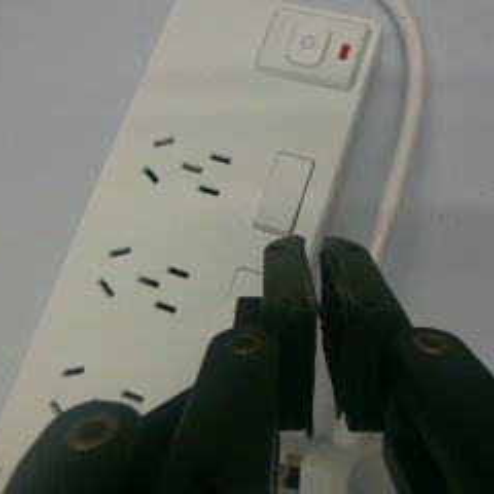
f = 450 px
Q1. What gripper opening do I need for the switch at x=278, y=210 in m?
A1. 0.013

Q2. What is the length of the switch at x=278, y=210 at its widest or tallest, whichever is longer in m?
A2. 0.028

